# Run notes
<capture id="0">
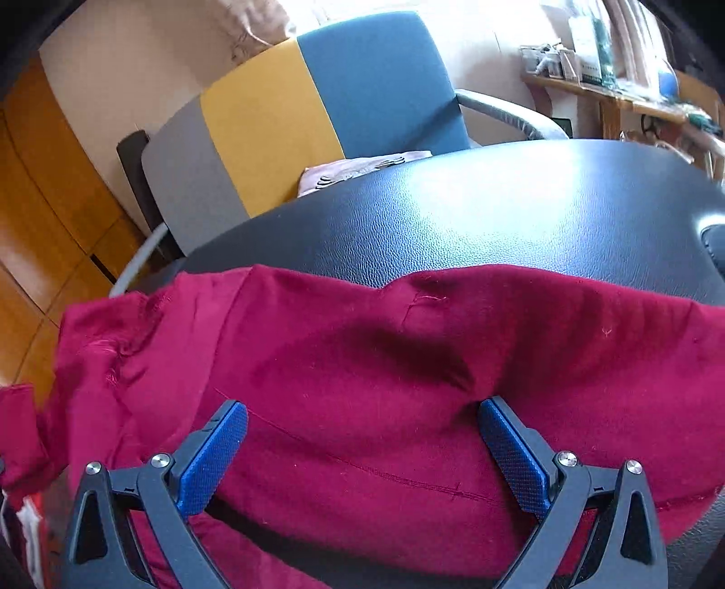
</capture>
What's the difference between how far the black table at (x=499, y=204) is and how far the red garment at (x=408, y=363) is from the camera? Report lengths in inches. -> 2.6 inches
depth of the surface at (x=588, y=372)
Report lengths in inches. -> 3.8 inches
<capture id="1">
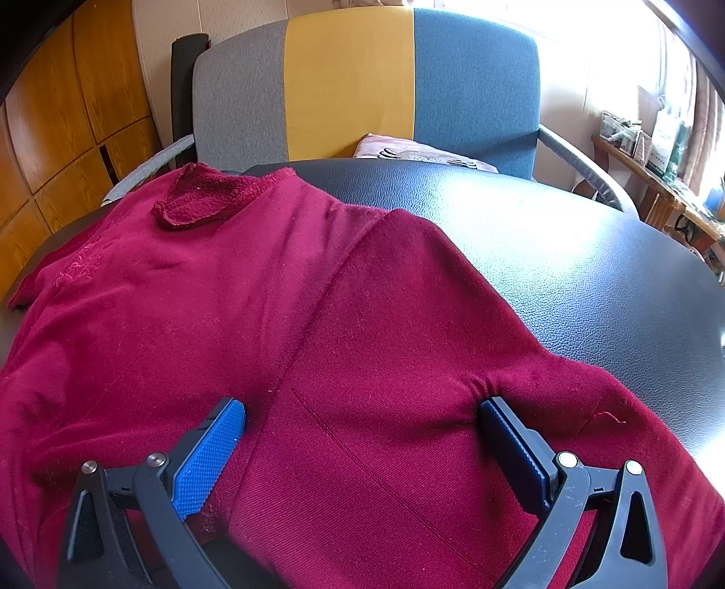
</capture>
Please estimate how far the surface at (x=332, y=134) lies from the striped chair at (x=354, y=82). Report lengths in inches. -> 6.9 inches
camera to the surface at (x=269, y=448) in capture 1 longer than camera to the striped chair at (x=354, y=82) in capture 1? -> no
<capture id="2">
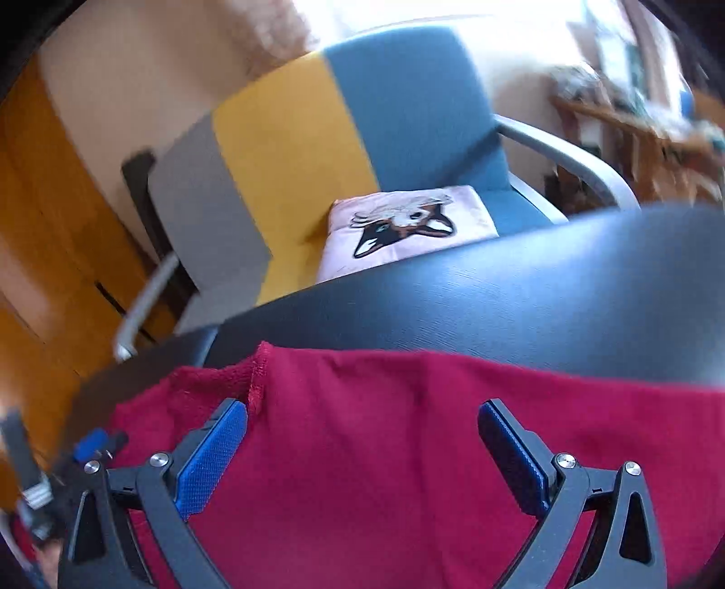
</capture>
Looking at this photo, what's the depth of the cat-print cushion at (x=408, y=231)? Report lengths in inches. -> 20.8 inches
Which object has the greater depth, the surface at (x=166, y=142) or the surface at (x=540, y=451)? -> the surface at (x=166, y=142)
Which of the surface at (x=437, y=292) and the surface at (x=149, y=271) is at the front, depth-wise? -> the surface at (x=437, y=292)
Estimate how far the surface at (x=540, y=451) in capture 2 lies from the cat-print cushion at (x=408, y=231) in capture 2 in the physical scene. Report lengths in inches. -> 19.9 inches
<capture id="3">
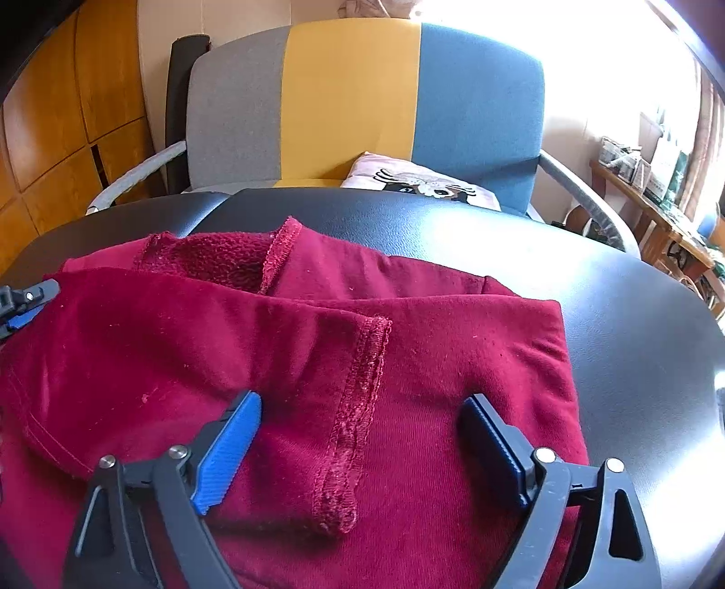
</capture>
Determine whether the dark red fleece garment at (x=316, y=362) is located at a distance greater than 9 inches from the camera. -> no
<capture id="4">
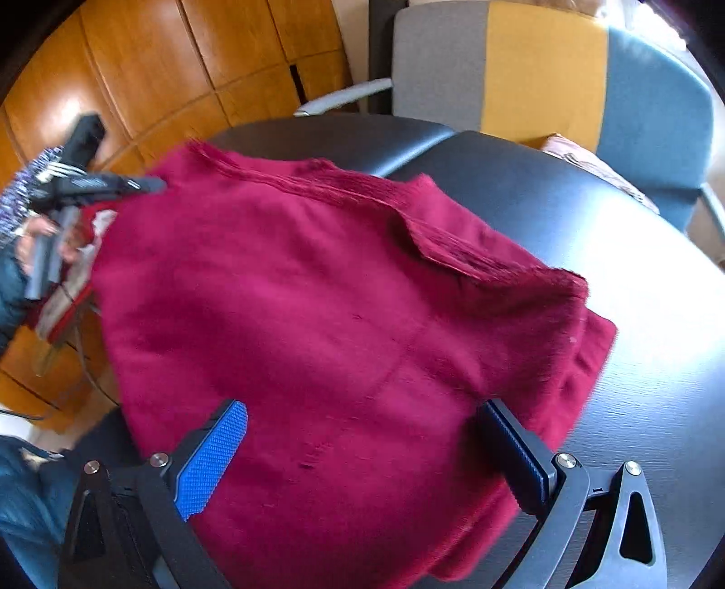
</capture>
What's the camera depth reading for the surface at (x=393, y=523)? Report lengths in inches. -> 3.1 inches
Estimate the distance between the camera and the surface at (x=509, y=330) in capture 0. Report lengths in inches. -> 4.5 inches
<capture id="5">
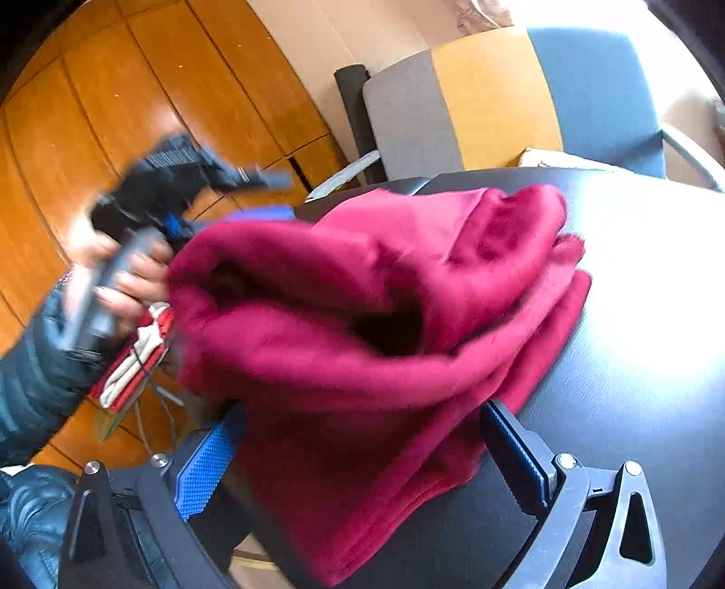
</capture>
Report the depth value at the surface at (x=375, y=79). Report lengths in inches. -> 32.2 inches
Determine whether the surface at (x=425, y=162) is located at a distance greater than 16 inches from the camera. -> yes
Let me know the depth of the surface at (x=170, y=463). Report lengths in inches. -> 2.4 inches
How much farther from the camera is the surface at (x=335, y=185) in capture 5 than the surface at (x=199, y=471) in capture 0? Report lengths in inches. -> 33.2 inches
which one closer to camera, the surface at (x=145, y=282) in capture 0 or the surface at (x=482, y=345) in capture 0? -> the surface at (x=482, y=345) in capture 0
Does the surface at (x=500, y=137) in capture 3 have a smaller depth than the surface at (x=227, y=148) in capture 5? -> yes
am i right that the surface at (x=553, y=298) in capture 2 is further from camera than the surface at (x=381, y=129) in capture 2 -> no
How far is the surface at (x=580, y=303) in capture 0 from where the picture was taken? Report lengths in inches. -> 4.0 inches
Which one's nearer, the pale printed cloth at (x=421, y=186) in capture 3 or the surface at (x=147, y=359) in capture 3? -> the surface at (x=147, y=359) in capture 3
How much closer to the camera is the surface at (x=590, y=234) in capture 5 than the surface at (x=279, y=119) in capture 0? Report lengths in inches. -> 17.5 inches
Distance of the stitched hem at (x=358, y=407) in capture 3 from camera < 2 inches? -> no
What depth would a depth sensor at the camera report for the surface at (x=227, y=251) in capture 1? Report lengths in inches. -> 6.6 inches
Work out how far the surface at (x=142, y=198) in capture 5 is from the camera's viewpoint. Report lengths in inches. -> 5.0 inches
